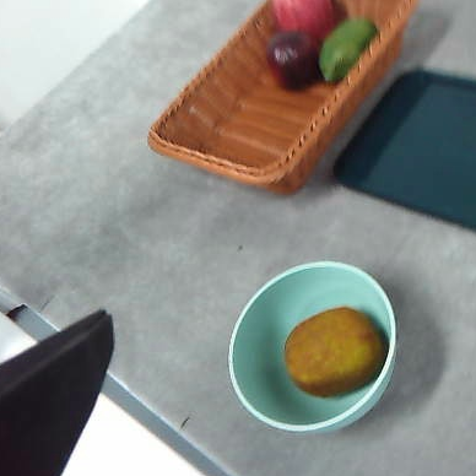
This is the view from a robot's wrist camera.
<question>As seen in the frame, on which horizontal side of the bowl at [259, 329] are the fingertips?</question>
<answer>right</answer>
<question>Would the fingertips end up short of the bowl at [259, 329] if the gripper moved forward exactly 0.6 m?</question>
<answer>no</answer>
